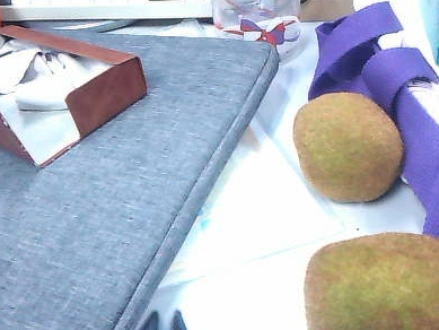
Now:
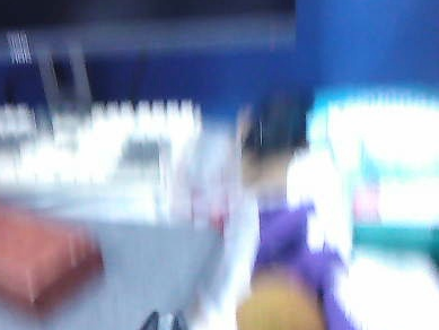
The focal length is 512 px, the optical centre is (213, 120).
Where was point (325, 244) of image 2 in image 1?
[404, 48]
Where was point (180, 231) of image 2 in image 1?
[229, 49]
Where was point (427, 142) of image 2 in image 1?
out of view
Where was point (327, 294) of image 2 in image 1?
[406, 100]
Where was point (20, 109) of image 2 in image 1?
out of view
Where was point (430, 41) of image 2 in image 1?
out of view
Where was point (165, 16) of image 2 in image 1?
out of view
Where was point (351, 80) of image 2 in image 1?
out of view
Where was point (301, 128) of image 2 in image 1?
out of view
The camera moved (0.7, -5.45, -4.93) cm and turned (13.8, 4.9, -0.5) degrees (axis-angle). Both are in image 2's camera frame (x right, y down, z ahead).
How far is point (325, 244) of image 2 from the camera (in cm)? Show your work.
Same point in image 1: (404, 48)
Lens distortion: small
Corrected for the turn = (404, 48) rotated by (-13.8, -4.9, 0.5) degrees = (355, 174)
Shift in y = 174 − 244 = -70 px
Pixels from centre = 174 − 120 = 54 px
Depth = (focal length × move down − pixels from centre × move ahead) / shift = (512 × (-5.45) − 54 × (-4.93)) / (-70) = (-2790.4 − (-266.22)) / (-70) = -2524.18 / (-70) = 36.1 cm
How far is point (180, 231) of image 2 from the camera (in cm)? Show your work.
Same point in image 1: (229, 49)
Lens distortion: small
Corrected for the turn = (229, 49) rotated by (-13.8, -4.9, 0.5) degrees = (185, 173)
Shift in y = 173 − 231 = -58 px
Pixels from centre = 173 − 120 = 53 px
Depth = (focal length × move down − pixels from centre × move ahead) / shift = (512 × (-5.45) − 53 × (-4.93)) / (-58) = (-2790.4 − (-261.29)) / (-58) = -2529.11 / (-58) = 43.6 cm
